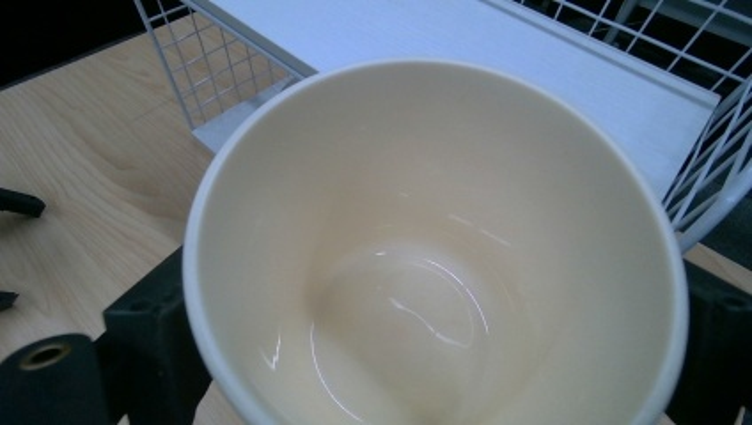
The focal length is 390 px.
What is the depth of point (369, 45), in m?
0.229
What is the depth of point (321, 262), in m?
0.124
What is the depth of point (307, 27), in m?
0.230
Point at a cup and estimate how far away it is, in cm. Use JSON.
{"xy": [426, 257], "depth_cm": 13.8}
